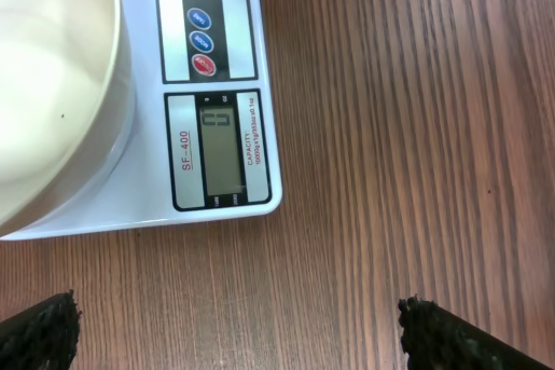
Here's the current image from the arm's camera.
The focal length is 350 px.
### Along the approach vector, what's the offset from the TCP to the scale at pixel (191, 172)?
Approx. 4.4 inches

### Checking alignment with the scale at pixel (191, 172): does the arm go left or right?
Left

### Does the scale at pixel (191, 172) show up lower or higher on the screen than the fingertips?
Higher

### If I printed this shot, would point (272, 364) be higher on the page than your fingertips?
No

